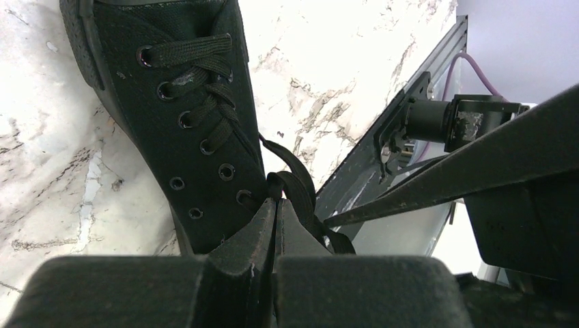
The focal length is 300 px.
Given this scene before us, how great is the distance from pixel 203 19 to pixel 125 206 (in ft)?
0.380

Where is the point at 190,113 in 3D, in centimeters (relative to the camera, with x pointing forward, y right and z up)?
(14.3, -4.9, 2.6)

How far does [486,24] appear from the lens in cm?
59.0

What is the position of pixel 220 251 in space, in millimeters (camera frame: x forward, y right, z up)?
(82, -20, -23)

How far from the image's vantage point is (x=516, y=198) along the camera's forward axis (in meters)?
0.118

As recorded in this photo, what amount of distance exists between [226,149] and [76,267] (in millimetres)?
123

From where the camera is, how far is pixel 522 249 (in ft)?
0.405

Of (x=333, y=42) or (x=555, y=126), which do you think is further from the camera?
(x=333, y=42)

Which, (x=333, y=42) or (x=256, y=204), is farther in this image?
(x=333, y=42)

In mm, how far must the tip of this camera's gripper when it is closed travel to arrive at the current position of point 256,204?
17

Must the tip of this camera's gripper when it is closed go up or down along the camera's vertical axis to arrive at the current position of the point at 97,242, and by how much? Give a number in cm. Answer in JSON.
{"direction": "down", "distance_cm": 2.4}

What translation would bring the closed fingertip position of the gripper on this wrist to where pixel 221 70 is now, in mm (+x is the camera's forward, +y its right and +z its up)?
(1, -29, 68)

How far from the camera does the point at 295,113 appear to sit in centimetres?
27.4

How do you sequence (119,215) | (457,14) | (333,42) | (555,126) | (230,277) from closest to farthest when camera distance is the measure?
(230,277), (555,126), (119,215), (333,42), (457,14)

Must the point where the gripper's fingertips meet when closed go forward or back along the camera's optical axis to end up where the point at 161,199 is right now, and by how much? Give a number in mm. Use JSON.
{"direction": "forward", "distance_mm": 43}

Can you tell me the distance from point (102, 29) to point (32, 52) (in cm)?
4.3

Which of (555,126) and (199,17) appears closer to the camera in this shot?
(555,126)

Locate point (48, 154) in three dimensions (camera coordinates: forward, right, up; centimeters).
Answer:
(14.3, -11.9, 0.6)

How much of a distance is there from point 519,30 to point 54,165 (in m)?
0.745

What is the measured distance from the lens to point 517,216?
0.122 metres

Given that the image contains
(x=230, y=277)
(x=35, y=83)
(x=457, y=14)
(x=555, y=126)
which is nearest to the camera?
(x=230, y=277)

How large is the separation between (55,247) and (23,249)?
0.013 metres

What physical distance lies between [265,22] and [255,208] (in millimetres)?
148

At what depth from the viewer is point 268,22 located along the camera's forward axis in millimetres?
228

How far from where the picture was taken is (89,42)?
0.121m

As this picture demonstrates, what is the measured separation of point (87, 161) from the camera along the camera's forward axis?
0.156 m

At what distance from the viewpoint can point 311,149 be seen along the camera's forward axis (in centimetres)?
30.5
